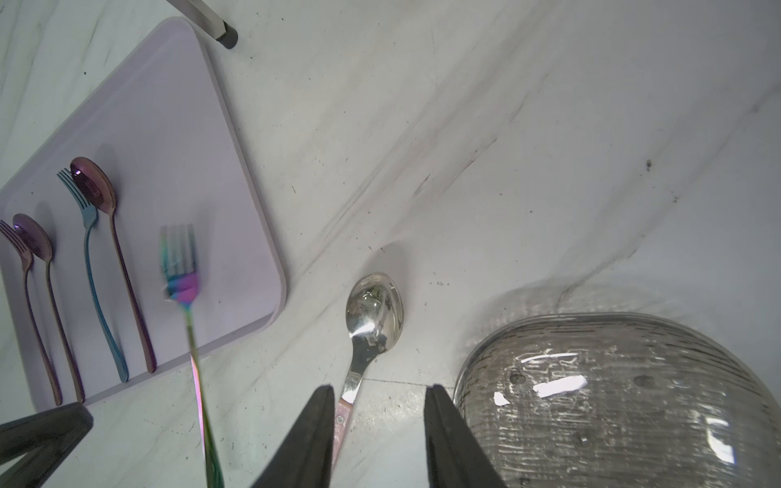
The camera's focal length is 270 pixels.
(1) whats the distance to the iridescent fork seen at (177, 238) from the gripper fingers
Solution: Approx. 0.253 m
(2) How much should the hand move in the plane perpendicular to the gripper's axis to point right at the tray seen at (150, 126)?
Solution: Left by 0.225 m; up by 0.065 m
(3) How far does the arm still need to advance before the fingertips are even with the tray seen at (150, 126)?
Solution: Approx. 0.218 m
